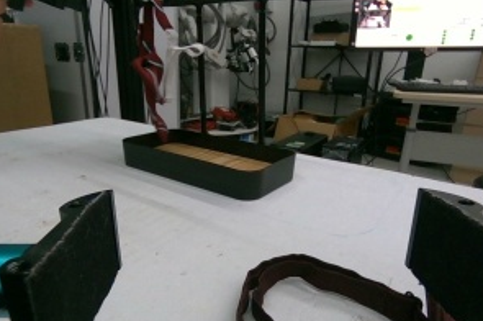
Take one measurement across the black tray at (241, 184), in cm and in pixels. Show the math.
Actual size ≈ 20.0 cm
Opposite edges: (123, 146), (289, 179)
Size in pixels = √((289 − 123)² + (179 − 146)²) = 169 px
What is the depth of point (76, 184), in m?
0.37
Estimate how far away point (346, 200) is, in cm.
34.5
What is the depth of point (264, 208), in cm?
32.5
